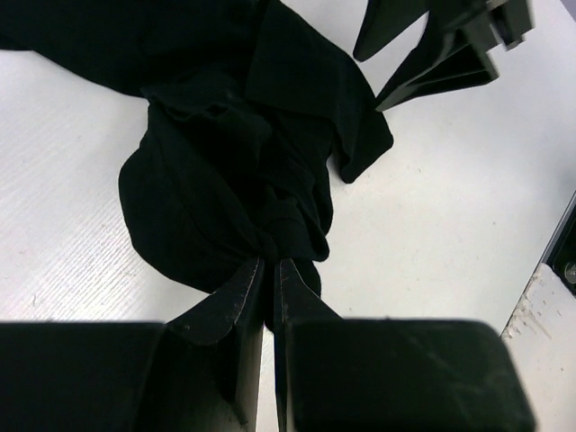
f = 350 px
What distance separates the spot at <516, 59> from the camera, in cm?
Roughly 48.8 cm.
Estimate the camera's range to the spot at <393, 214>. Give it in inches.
Roughly 15.6 in.
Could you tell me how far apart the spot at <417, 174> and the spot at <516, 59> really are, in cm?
Roughly 25.3 cm.
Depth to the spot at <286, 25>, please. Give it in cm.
Roughly 28.2 cm.
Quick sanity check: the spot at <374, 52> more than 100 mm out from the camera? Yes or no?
Yes.
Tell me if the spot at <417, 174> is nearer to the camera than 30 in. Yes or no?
Yes.
